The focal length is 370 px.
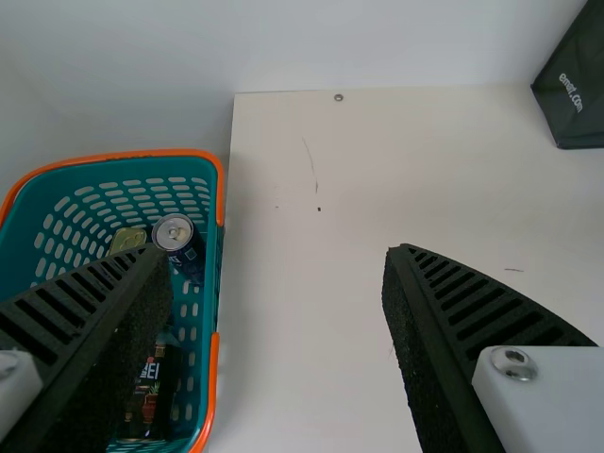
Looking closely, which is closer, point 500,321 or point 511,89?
point 500,321

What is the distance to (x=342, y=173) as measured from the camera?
53.2 cm

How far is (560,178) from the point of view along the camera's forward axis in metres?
0.52

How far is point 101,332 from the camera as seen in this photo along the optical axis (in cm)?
7.9

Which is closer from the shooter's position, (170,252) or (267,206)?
(170,252)

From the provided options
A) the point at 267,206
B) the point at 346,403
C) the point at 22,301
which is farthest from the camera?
the point at 267,206

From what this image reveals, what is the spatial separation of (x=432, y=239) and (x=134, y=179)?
0.43m

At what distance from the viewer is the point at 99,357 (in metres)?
0.07

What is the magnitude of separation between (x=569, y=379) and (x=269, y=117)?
56.4 centimetres

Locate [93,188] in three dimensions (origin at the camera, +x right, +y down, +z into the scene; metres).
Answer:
(-0.309, -0.048, 0.543)

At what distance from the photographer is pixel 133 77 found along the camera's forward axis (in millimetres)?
576

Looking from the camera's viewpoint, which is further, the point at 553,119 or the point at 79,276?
the point at 553,119

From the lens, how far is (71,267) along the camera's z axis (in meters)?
0.54

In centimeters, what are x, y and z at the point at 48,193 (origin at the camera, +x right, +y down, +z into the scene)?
(-35.0, -3.7, 50.3)

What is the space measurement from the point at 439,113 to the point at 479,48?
0.11 meters

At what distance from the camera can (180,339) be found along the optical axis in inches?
22.56

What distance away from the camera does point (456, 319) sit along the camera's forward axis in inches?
3.35

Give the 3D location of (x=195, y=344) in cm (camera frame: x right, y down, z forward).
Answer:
(-16.4, 19.2, 56.6)

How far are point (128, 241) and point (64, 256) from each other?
9.6 cm

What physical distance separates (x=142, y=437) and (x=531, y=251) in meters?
0.55

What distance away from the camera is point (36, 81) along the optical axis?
22.65 inches

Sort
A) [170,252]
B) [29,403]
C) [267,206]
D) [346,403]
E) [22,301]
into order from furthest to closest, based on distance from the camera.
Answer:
1. [267,206]
2. [170,252]
3. [346,403]
4. [22,301]
5. [29,403]

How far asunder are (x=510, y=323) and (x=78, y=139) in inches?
31.00
